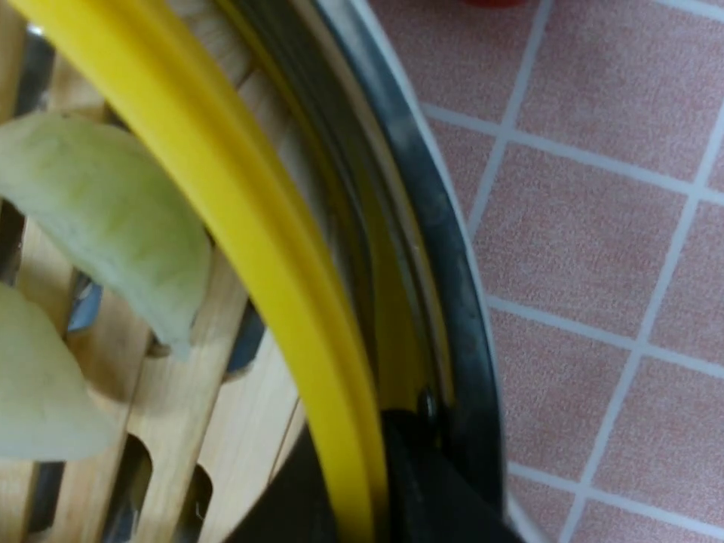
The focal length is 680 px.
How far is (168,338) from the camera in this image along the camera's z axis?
10.9 cm

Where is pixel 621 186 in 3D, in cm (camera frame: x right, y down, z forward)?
(6.0, -1.9, 16.1)

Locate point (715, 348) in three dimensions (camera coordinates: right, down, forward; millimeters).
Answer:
(83, 18, 165)

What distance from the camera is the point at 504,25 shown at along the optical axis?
0.513ft

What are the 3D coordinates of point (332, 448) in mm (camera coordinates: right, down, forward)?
(-3, 20, 78)

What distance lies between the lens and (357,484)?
0.079m

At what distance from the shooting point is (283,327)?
73 millimetres

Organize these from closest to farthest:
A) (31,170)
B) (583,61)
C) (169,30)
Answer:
(169,30) < (31,170) < (583,61)

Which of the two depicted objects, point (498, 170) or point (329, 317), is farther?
point (498, 170)

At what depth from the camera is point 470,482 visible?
0.310ft

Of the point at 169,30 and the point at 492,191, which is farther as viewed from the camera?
the point at 492,191

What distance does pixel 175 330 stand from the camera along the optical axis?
10.7 centimetres

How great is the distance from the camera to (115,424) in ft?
0.386

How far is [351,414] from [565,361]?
10.3 centimetres

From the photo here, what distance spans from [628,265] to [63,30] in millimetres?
137

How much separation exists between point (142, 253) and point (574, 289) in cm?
10.5

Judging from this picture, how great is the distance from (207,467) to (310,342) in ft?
0.199

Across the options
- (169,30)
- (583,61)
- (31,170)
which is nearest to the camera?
(169,30)

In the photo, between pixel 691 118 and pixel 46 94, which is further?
pixel 691 118

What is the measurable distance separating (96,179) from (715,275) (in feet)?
0.452

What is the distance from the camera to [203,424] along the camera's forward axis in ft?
0.394

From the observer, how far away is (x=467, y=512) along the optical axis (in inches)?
3.23

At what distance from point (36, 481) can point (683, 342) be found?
0.143 m
